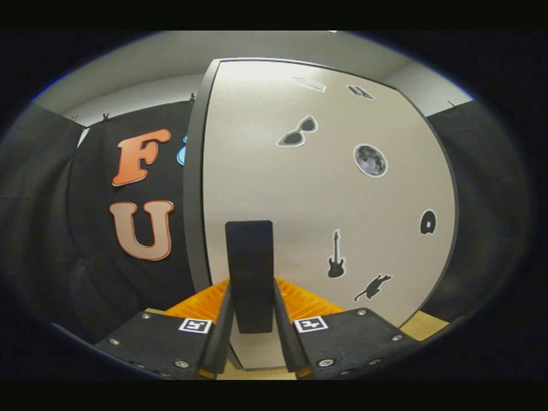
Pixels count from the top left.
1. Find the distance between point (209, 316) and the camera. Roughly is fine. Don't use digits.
Three inches.
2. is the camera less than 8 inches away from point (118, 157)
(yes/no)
No.
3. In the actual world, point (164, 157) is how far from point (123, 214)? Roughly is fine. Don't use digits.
Thirteen inches.
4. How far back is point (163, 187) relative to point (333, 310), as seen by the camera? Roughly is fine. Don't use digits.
Nineteen inches.
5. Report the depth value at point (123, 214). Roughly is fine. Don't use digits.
Twenty inches.
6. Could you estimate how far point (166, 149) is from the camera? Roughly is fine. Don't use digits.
Twenty-three inches.
